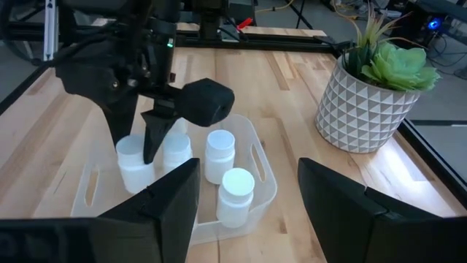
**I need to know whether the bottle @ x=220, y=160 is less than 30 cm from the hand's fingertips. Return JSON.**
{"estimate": true}

